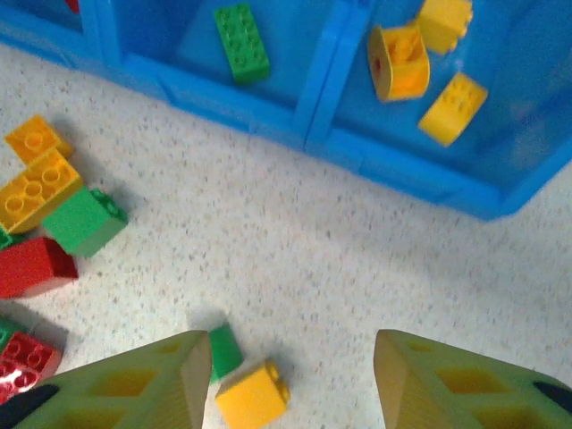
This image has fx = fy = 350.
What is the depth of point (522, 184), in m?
0.223
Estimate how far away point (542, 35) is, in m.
0.267
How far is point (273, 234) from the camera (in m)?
0.282
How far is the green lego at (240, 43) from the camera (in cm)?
29.8
